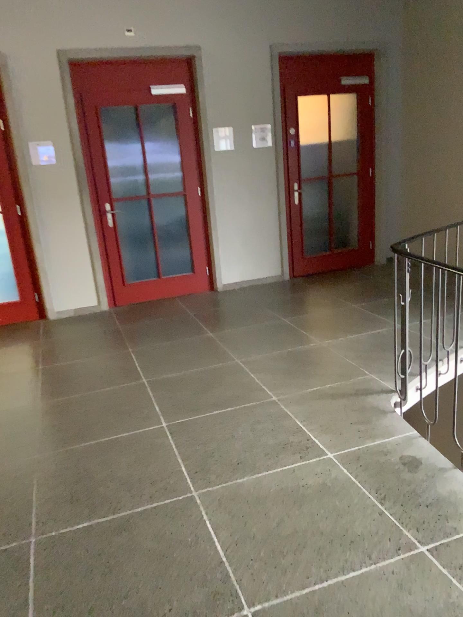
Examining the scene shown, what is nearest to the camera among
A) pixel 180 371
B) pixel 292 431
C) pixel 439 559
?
pixel 439 559

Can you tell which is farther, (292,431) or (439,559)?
(292,431)

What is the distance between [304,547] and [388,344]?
7.10 feet

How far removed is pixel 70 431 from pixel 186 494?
948 mm

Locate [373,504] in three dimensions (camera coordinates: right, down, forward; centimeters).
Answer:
(60, 84, 213)

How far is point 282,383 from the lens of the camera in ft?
10.8

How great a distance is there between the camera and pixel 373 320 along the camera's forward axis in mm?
4328

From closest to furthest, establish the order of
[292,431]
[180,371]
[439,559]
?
1. [439,559]
2. [292,431]
3. [180,371]

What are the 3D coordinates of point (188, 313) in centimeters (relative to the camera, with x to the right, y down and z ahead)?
(-41, 11, 491)

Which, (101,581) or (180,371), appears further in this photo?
(180,371)

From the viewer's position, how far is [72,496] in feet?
7.64

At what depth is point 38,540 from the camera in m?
2.08

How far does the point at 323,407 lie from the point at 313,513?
0.91m

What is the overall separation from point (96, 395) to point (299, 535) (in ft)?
5.88

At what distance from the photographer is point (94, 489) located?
93.4 inches

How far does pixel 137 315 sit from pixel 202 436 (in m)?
2.40

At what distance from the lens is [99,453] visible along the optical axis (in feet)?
8.76

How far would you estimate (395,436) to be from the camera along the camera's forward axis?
2600mm

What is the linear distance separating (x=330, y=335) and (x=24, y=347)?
8.40 feet

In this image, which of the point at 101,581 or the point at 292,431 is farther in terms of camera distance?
the point at 292,431

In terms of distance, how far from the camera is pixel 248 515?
6.95 ft

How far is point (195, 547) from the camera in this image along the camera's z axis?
198cm

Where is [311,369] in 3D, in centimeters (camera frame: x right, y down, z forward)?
(55, 45, 348)
